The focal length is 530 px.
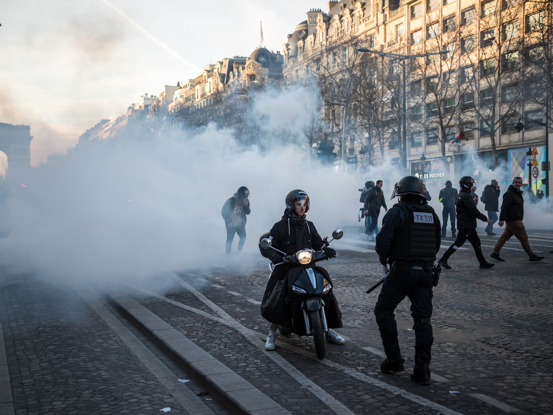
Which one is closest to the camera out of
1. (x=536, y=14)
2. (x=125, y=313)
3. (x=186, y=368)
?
(x=186, y=368)

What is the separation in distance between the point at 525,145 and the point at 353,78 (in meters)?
11.5

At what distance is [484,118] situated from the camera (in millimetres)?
30248

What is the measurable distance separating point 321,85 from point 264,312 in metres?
32.4

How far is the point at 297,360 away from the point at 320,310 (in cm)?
48

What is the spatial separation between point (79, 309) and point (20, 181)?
14355mm

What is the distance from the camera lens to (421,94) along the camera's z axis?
1459 inches

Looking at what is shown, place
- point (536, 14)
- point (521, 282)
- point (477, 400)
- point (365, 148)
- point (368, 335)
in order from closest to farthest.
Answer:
1. point (477, 400)
2. point (368, 335)
3. point (521, 282)
4. point (536, 14)
5. point (365, 148)

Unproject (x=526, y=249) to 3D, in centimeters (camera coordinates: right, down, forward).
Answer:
(482, 80, 1016)

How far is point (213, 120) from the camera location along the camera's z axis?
4116cm

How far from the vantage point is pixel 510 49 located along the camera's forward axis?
1113 inches

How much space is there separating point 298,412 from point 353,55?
1420 inches

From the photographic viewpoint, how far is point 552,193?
28576 mm

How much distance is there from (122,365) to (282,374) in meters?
1.48

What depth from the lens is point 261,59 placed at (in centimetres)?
6419

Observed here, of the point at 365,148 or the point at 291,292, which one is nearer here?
the point at 291,292

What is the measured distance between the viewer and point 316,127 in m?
34.8

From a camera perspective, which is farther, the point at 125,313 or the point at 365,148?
the point at 365,148

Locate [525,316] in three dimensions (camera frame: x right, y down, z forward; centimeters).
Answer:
(283, 124, 600)

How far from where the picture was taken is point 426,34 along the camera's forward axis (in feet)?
123

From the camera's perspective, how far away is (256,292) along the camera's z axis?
7977 millimetres

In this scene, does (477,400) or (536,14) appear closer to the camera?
(477,400)

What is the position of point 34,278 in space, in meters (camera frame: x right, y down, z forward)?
(-4.49, 1.31, 9.77)
